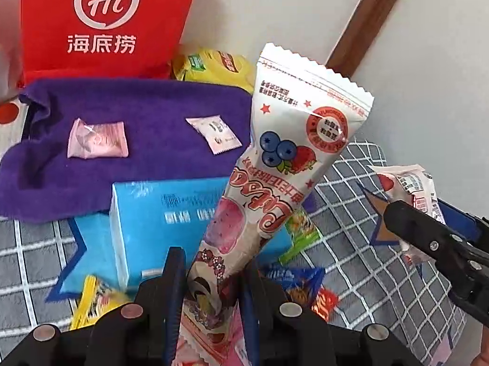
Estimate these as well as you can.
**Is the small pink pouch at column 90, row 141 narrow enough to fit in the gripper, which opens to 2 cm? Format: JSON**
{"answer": false}

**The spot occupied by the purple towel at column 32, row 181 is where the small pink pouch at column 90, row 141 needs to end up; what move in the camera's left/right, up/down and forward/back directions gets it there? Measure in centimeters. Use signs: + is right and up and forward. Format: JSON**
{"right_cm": -4.5, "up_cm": -4.6, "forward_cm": -5.2}

